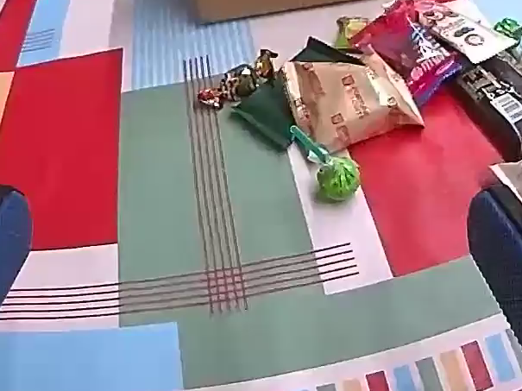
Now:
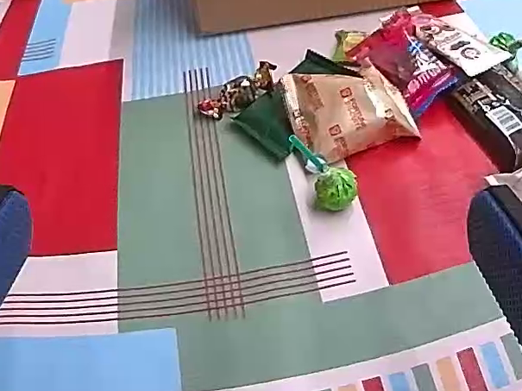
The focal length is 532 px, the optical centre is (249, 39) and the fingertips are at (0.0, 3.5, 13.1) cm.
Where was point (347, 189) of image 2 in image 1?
[350, 179]
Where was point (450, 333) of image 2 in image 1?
[455, 326]
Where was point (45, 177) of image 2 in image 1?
[45, 168]
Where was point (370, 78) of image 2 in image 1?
[373, 65]
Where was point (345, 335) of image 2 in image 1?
[348, 328]
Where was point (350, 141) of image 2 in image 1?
[353, 129]
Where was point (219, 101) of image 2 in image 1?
[220, 90]
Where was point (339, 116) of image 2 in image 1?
[341, 104]
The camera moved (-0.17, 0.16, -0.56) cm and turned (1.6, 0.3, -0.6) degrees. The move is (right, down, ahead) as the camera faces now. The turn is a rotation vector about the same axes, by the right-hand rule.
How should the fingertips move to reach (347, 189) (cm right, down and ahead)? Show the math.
In image 1: (350, 179)
Lens distortion: small
With the camera's turn undone = (350, 179) rotated by (-1.6, -0.3, 0.6) degrees = (346, 196)
Shift in y = 196 − 189 = 7 px, too small to triangulate
Estimated depth ≈ 29.2 cm
Right of the camera ≈ 5.6 cm
Down from the camera ≈ 8.6 cm
From the fingertips = (right, down, depth) − fingertips = (5.6, 8.6, 29.2) − (0.0, 3.5, 13.1) = (5.6, 5.1, 16.1) cm
Between the fingers? no
